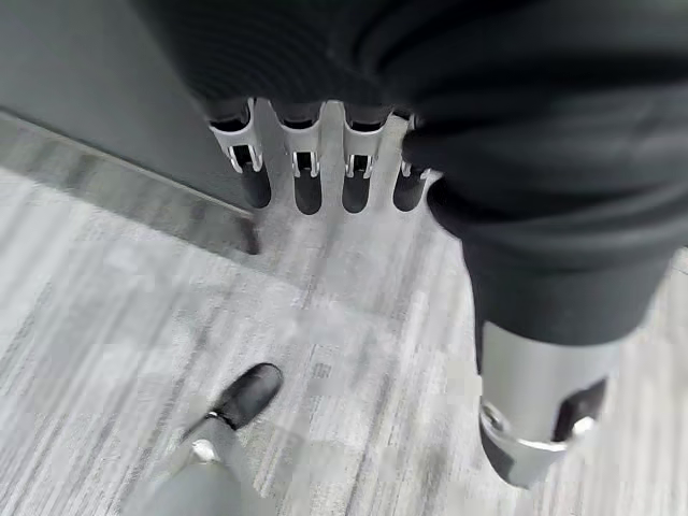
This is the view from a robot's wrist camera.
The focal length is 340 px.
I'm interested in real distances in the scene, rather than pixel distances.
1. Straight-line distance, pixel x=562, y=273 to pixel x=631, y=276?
Approximately 1.2 cm
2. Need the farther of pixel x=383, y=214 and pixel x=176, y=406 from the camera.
Pixel x=383, y=214
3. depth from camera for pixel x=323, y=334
Approximately 61.1 cm
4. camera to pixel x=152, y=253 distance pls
Approximately 59.6 cm
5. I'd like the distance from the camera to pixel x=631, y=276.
Approximately 6.2 cm
